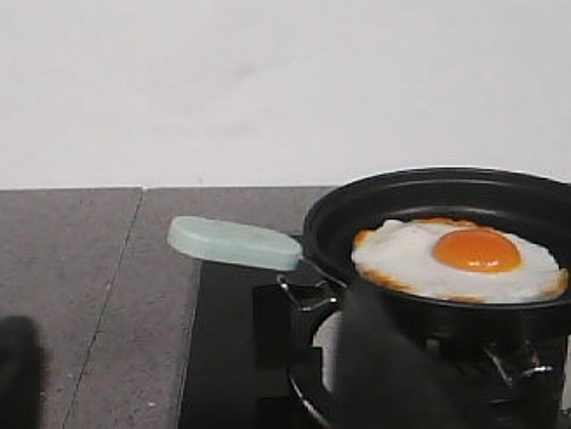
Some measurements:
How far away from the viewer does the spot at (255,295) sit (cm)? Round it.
The estimated depth of the spot at (255,295) from the camera is 44 cm.
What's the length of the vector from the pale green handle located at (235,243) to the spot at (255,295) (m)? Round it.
The pale green handle located at (235,243) and the spot at (255,295) are 0.06 m apart.
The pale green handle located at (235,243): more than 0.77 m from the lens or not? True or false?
false
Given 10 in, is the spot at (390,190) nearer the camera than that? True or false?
false
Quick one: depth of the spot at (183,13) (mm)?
The depth of the spot at (183,13) is 671 mm.
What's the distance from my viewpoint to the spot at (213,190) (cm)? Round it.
Seen from the camera, the spot at (213,190) lies at a depth of 73 cm.
